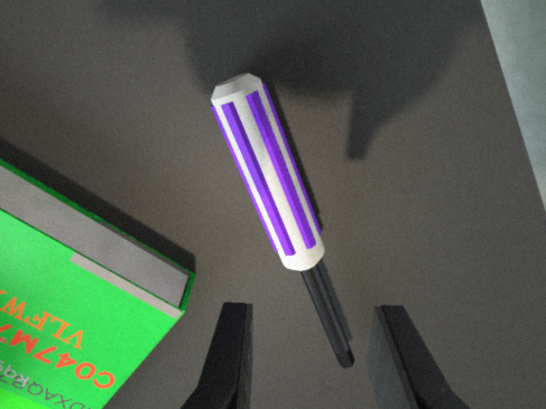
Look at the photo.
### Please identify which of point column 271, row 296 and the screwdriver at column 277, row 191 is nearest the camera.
The screwdriver at column 277, row 191.

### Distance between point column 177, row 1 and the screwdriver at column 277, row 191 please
6.7 cm.

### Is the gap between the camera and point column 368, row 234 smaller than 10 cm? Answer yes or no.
No.

